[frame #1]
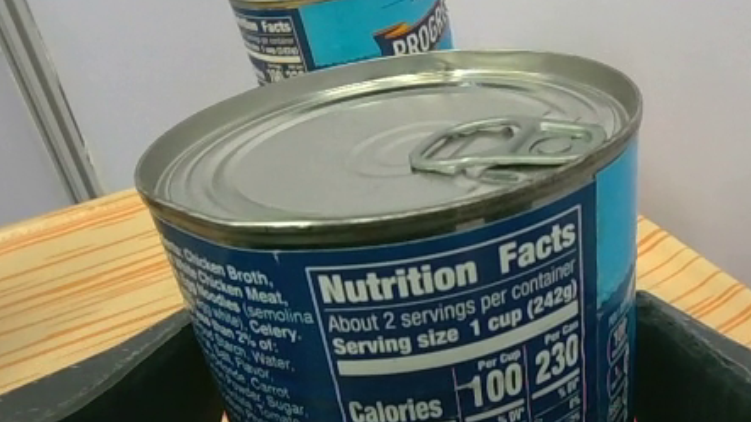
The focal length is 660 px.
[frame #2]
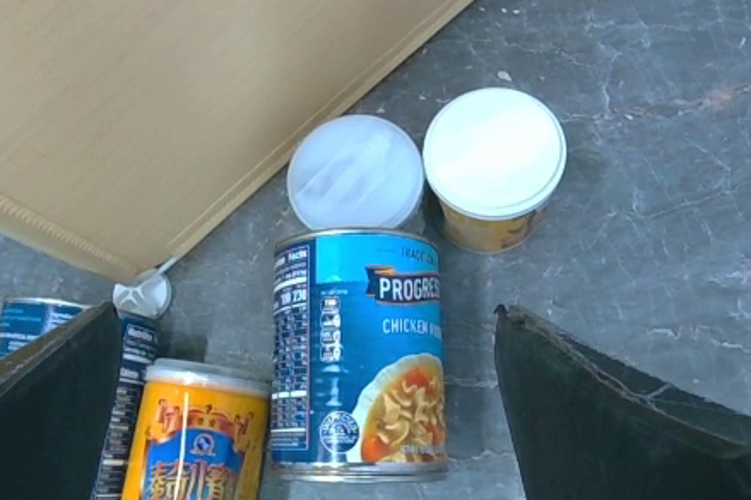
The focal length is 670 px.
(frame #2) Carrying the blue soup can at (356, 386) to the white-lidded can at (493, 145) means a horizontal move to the right in the frame.
